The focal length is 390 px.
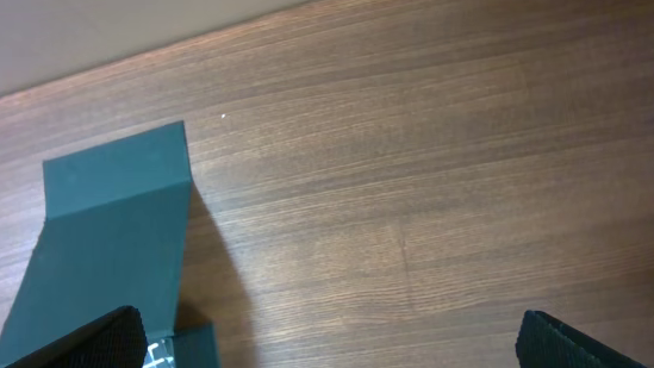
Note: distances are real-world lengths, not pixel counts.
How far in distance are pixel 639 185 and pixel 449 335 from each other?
0.242m

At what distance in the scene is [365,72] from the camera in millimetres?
450

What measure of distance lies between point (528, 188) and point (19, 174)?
62.2 centimetres

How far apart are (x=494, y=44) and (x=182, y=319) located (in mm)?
467

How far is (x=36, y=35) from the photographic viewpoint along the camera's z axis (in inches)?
17.47

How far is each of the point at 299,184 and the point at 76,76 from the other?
1.136ft

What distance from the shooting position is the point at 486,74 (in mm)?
425

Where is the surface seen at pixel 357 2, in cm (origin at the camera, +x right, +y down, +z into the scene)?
(3.8, -22.0, 46.8)

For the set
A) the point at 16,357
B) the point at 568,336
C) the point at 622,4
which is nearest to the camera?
the point at 568,336

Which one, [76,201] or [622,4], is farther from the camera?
[76,201]

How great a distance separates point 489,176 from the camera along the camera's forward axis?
1.329 feet

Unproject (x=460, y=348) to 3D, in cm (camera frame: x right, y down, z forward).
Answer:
(13.3, 16.4, 38.0)

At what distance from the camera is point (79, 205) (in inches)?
19.02

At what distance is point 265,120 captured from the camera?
461mm

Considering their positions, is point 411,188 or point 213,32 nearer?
point 411,188

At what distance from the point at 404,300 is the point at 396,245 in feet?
0.186

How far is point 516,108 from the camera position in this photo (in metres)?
0.413

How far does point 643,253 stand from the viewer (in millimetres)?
367

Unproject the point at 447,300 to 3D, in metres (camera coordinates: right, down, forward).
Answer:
(0.123, 0.119, 0.390)

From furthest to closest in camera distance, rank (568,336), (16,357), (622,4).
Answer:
(622,4) → (16,357) → (568,336)

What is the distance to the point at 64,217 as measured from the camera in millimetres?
483

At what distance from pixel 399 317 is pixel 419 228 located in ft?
0.310

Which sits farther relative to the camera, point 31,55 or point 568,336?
point 31,55
